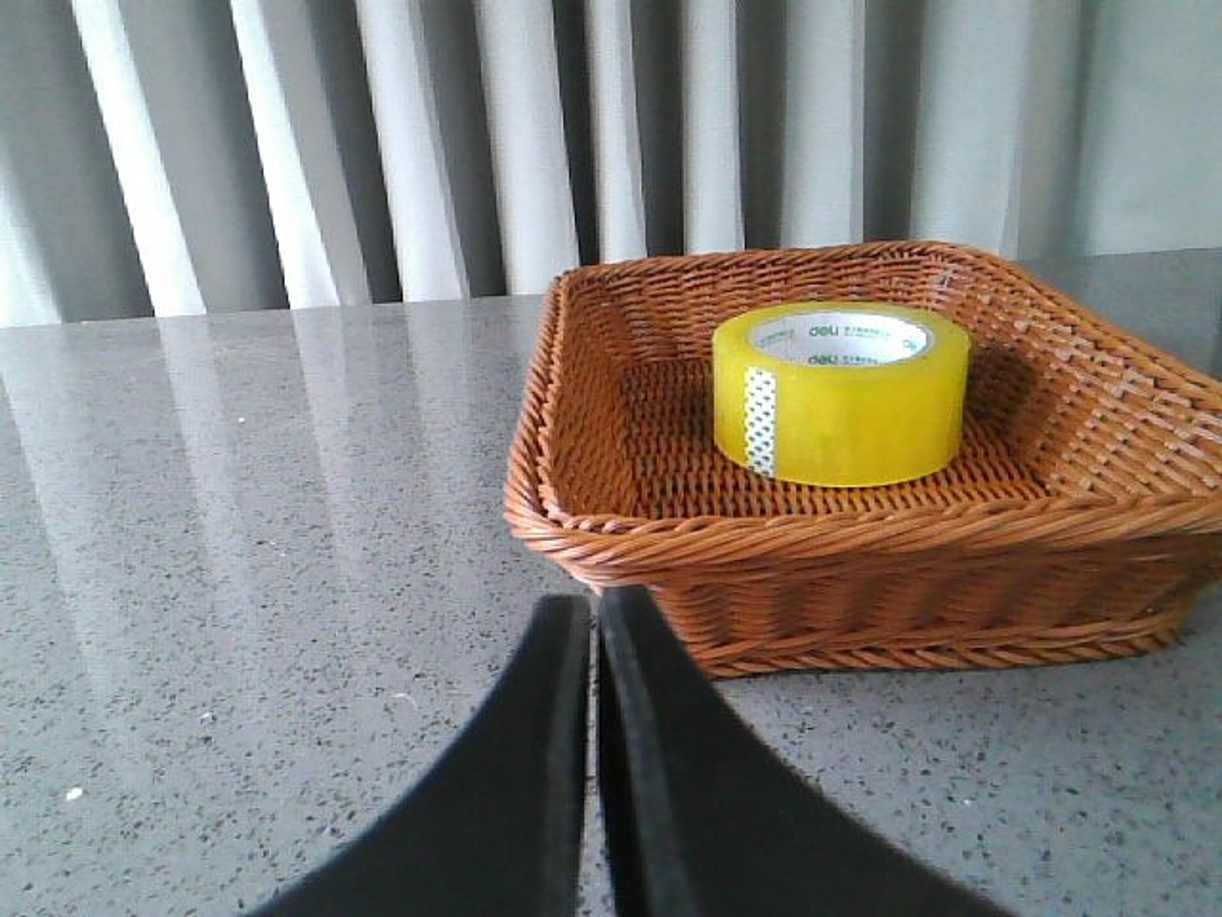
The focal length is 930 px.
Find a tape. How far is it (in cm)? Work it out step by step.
Location: (833, 392)
Edge pixels: (715, 394), (963, 394)
Span in the image = 963 − 715 = 248 px
Real span ≈ 10.8 cm
Distance = focal length × real span ÷ span in the image = 930 × 10.8 ÷ 248 = 40.5 cm
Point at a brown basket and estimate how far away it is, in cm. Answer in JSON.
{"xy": [1062, 543], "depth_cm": 26.4}
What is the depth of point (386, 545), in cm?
41.0
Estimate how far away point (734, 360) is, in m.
0.416
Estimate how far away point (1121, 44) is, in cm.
70.9
